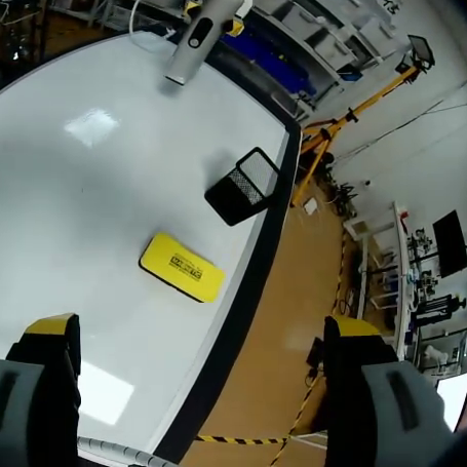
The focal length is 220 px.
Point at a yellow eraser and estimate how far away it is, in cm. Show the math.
Position in the image: (168, 261)
Edges: (148, 246), (217, 292)
Apparent span = sqrt((217 - 148)**2 + (292 - 246)**2) = 83 px
Physical span ~ 11.0 cm
Distance from the camera = focal length * physical span / apparent span = 220 * 11.0 / 83 = 29.2 cm
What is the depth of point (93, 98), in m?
0.315
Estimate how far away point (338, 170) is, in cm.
224.3
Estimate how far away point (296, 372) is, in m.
1.245
